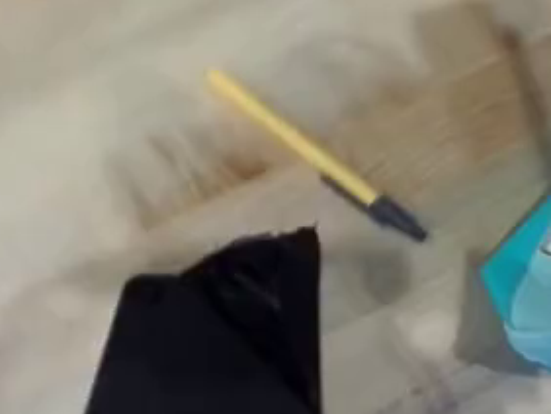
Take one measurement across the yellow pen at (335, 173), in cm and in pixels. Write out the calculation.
Actual size ≈ 14.5 cm
Endpoints: (208, 77), (423, 240)
Size in the image = √((423 − 208)² + (240 − 77)²) = 270 px
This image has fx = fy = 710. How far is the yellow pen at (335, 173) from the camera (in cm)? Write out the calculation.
Distance = focal length × actual size / size in the image = 710 × 14.5 / 270 = 38.1 cm
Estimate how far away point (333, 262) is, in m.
0.376
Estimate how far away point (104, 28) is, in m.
0.387
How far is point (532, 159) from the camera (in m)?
0.401
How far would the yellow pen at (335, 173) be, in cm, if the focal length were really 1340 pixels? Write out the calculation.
Distance = focal length × actual size / size in the image = 1340 × 14.5 / 270 = 72.0 cm
